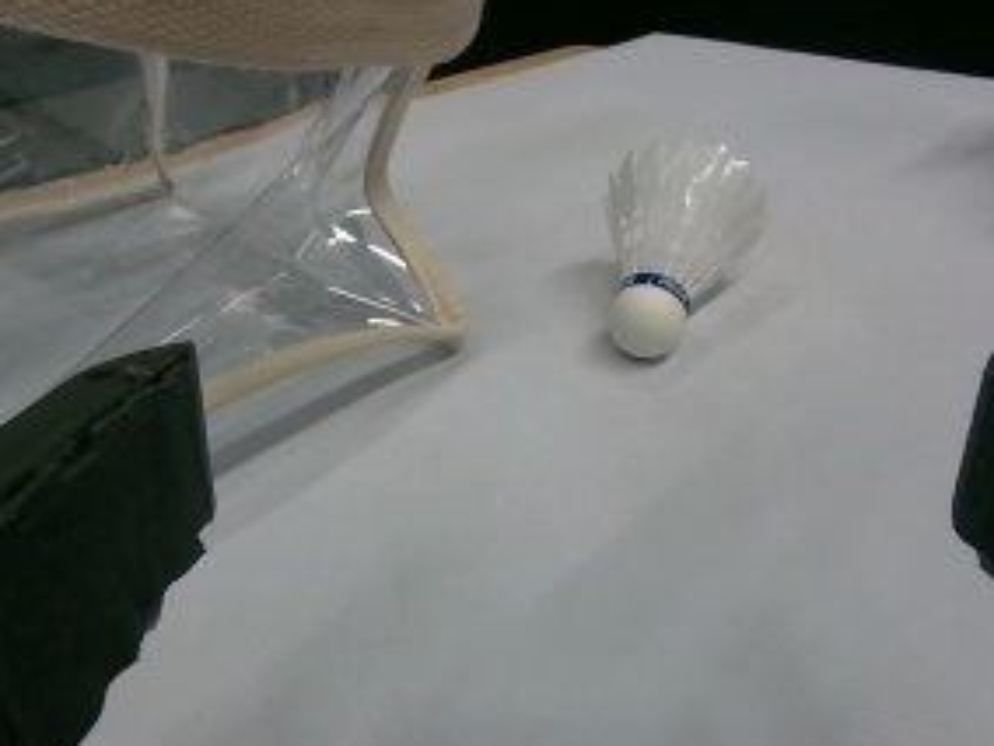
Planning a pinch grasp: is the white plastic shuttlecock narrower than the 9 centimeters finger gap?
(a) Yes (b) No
(a)
